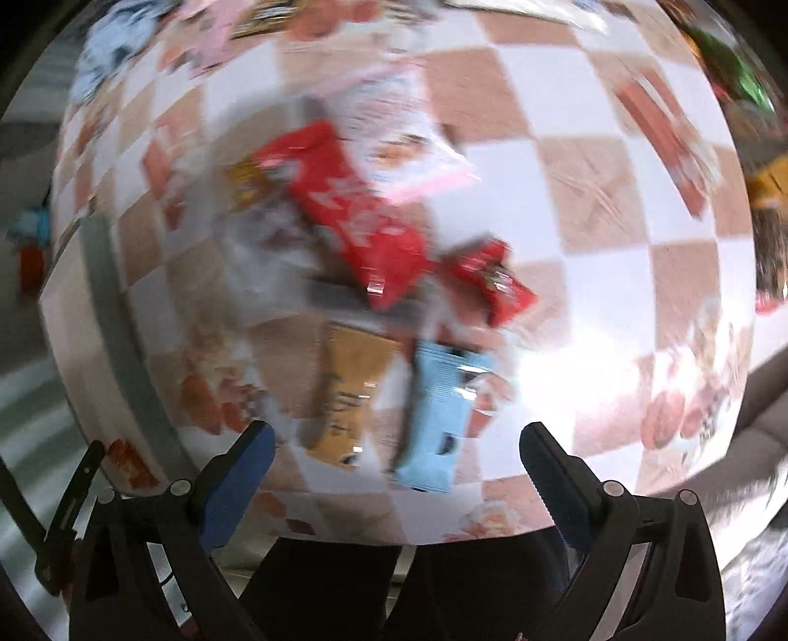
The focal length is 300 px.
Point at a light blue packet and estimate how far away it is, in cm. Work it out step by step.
Position in the image: (438, 414)
Endpoints: (406, 411), (467, 426)
Size in the image = √((467 − 406)² + (426 − 411)²) = 63 px
True size ≈ 4.5 cm
Distance = focal length × true size ÷ size in the image = 300 × 4.5 ÷ 63 = 21.4 cm
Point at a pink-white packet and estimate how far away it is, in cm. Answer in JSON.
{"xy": [413, 153], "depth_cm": 16.7}
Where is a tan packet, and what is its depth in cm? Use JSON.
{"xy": [352, 389], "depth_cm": 21.5}
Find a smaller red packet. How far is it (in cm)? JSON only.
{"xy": [492, 281], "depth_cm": 16.8}
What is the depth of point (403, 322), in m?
0.199
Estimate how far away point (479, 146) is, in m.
0.160
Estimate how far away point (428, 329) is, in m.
0.198
